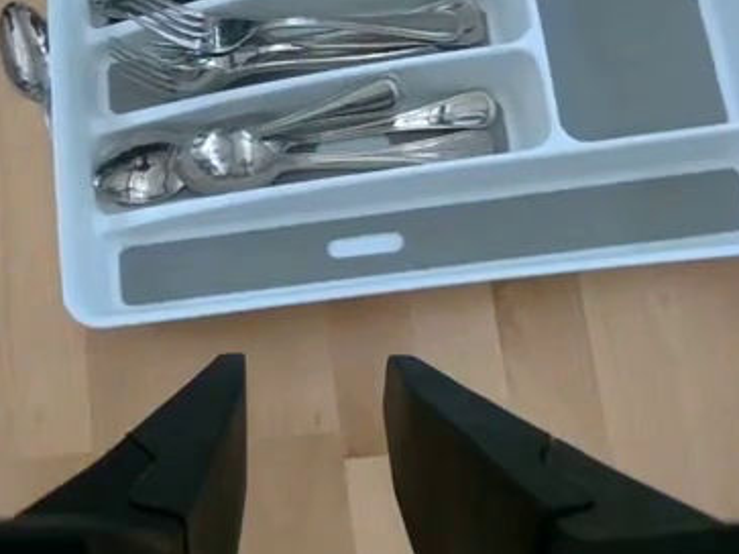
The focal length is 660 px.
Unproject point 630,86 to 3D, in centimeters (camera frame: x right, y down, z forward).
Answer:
(14.7, -11.0, 41.0)

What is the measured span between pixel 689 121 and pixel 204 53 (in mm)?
280

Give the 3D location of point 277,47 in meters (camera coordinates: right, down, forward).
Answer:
(-0.055, -0.135, 0.387)

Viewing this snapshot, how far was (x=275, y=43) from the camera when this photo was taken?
1.275ft

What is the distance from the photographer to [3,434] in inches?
13.95

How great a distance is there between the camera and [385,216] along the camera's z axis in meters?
0.387

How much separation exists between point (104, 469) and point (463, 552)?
4.2 centimetres

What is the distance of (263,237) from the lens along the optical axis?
380mm

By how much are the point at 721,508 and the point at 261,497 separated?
238 mm

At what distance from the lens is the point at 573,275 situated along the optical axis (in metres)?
0.389

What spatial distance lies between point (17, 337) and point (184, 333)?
0.334 feet

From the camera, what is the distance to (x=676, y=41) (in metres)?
0.416

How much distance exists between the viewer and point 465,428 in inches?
3.14

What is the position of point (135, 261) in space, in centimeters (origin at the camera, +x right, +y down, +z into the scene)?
(-13.7, -0.9, 37.3)

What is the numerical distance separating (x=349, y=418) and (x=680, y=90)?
266mm

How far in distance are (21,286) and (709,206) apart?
0.396 metres

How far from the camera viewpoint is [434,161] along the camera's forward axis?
1.261 feet

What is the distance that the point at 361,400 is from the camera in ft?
1.215
